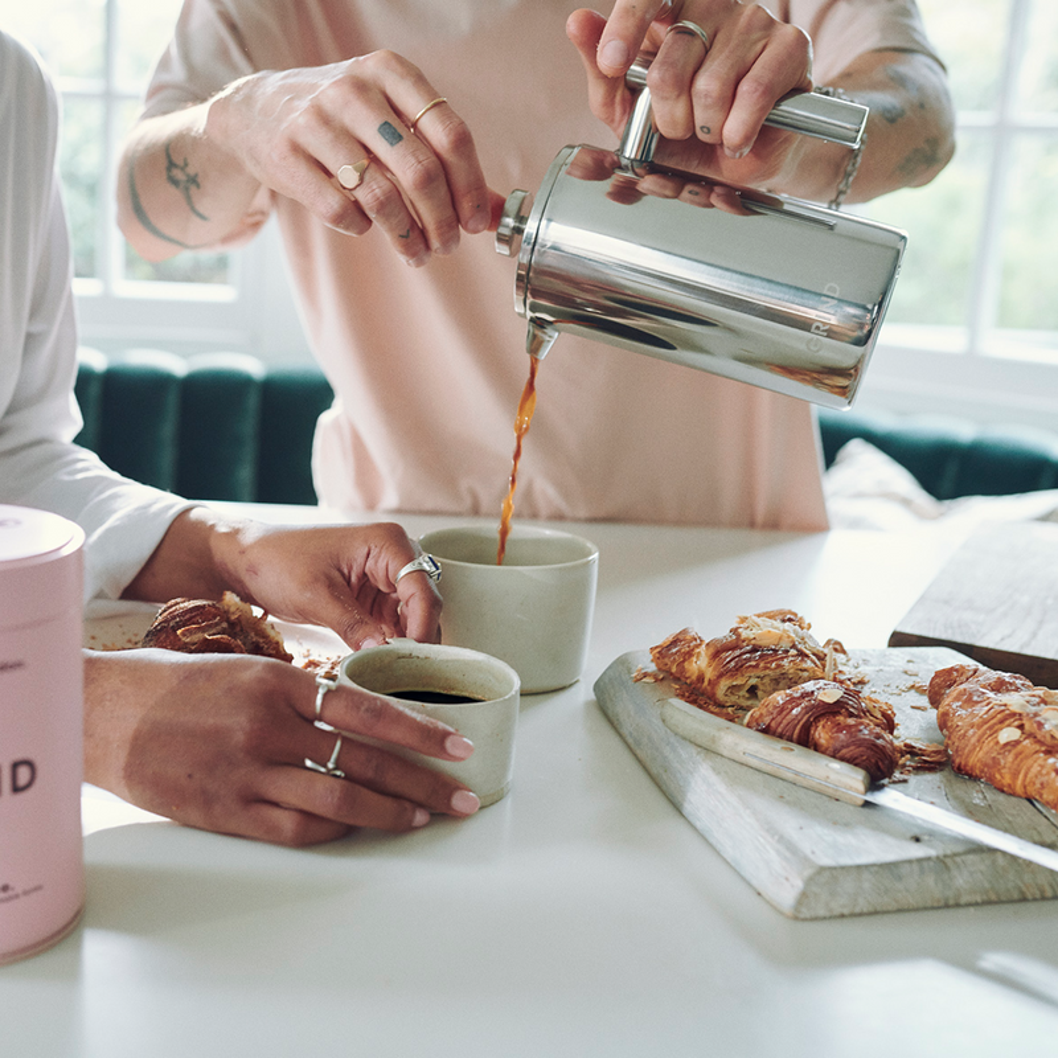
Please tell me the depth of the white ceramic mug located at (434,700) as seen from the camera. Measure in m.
0.811 m.

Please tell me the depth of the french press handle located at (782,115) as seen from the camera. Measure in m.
0.889 m.

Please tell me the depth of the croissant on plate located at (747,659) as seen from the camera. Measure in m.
0.856 m.

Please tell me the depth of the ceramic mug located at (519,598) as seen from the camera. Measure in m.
0.890 m.

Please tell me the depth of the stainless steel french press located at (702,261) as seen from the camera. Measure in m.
0.848 m.

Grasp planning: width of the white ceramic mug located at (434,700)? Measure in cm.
8.4 cm.

